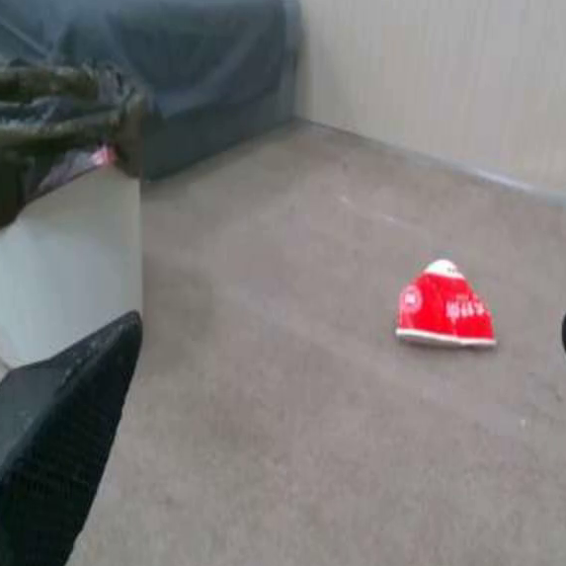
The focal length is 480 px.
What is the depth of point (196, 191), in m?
1.141
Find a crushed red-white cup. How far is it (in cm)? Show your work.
Location: (444, 313)
Endpoints: (398, 303), (484, 303)
Size in pixels = 484 - 398 = 86 px
True size ≈ 14.1 cm
Depth = focal length · true size / size in pixels = 480 · 14.1 / 86 = 78.7 cm
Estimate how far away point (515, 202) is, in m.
1.270
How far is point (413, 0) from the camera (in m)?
1.377
